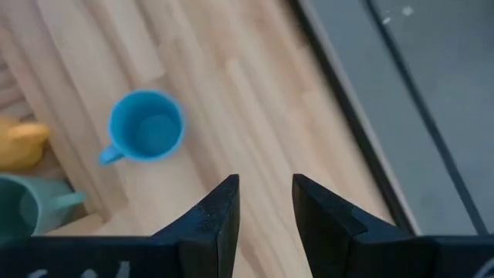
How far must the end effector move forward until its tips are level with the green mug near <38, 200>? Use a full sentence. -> The along-axis distance from the fingertips to the green mug near <38, 200> works out to 13.1 cm.
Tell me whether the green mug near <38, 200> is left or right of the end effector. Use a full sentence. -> To line up with the green mug near <38, 200>, the gripper must shift left.
